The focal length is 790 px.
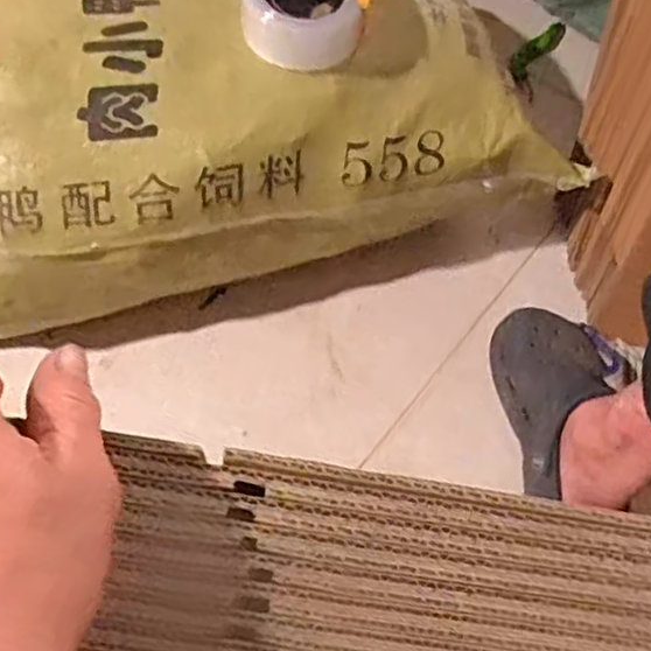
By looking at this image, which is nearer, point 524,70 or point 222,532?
point 222,532

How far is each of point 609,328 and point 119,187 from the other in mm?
536

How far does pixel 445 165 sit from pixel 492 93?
8.2 cm

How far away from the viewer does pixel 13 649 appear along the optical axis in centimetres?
19.4

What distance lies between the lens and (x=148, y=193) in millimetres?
702

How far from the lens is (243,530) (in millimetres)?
269

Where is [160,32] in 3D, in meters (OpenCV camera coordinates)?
(-0.147, -0.261, 0.700)

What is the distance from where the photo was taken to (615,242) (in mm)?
820

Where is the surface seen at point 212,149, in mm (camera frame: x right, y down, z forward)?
(-101, -158, 708)

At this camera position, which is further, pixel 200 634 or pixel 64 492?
pixel 200 634

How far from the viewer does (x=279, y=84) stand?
71.3 cm

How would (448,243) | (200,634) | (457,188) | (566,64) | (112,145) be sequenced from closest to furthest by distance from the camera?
(200,634)
(112,145)
(457,188)
(448,243)
(566,64)

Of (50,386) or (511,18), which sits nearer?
(50,386)

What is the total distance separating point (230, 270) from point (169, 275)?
2.42 inches

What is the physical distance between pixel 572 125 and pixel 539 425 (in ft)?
1.479

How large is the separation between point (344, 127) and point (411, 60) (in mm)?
100

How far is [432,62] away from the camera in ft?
2.508

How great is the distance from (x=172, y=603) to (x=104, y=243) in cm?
50.2

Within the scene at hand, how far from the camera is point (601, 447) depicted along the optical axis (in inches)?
27.27

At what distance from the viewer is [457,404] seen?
87.3 centimetres

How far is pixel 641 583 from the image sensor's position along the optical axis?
0.885 ft

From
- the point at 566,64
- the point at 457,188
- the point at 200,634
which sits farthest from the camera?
the point at 566,64

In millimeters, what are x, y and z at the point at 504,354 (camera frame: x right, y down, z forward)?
(187, 29, 818)
